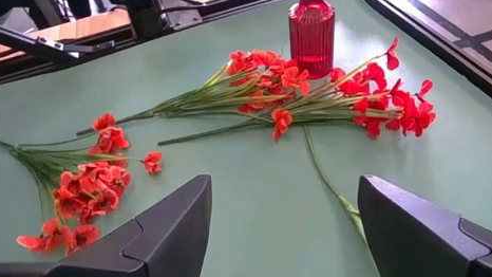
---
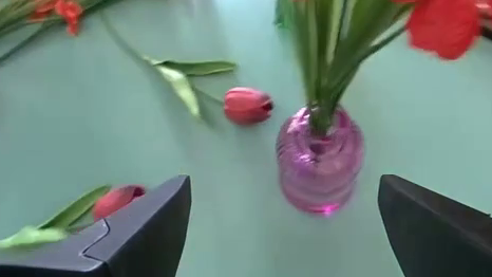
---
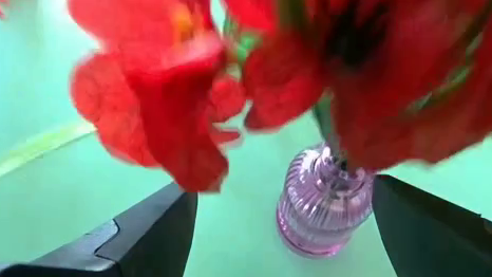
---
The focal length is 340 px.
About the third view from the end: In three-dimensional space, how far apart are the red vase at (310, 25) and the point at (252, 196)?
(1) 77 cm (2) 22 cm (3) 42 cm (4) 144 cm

2

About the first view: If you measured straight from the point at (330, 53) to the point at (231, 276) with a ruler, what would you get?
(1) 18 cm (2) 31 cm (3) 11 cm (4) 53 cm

2

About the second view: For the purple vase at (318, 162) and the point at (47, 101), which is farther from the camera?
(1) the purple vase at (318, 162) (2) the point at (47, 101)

2

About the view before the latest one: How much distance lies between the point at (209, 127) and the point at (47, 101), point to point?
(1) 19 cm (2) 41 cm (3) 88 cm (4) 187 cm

1

